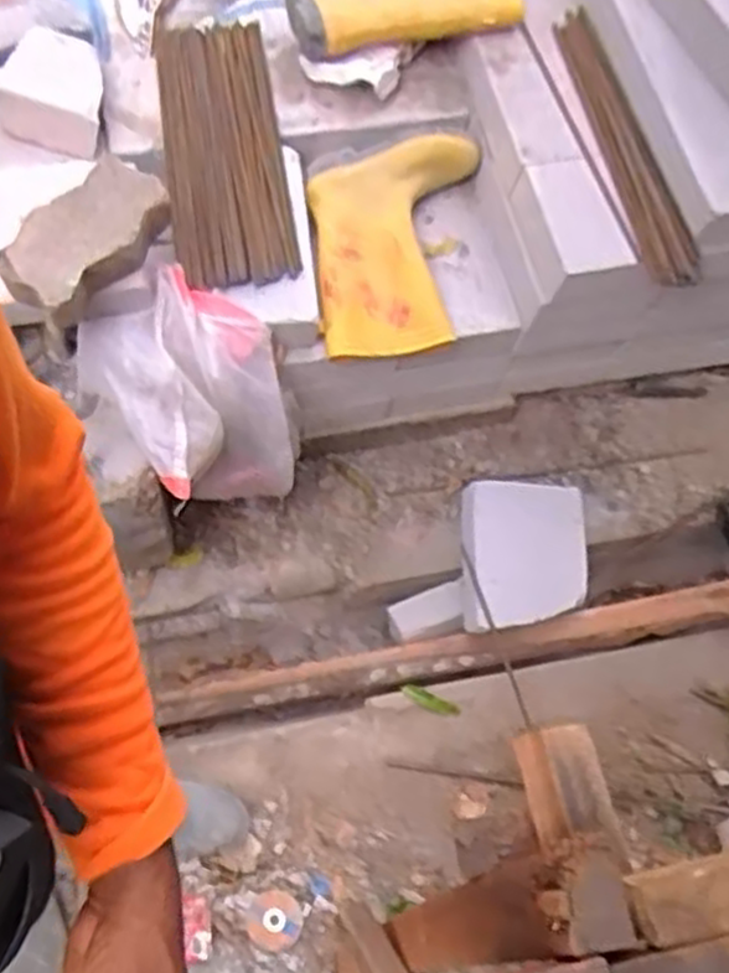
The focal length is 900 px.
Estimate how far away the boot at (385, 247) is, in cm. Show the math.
Opposite edges: (400, 141), (400, 356)
Actual size ~ 34.3 cm
Apparent size = 356 - 141 = 215 px
Depth = focal length * actual size / apparent size = 900 * 34.3 / 215 = 143.6 cm
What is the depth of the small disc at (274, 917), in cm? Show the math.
Opposite edges: (273, 888), (273, 953)
Actual size ~ 9.8 cm
Apparent size = 953 - 888 = 65 px
Depth = focal length * actual size / apparent size = 900 * 9.8 / 65 = 135.7 cm
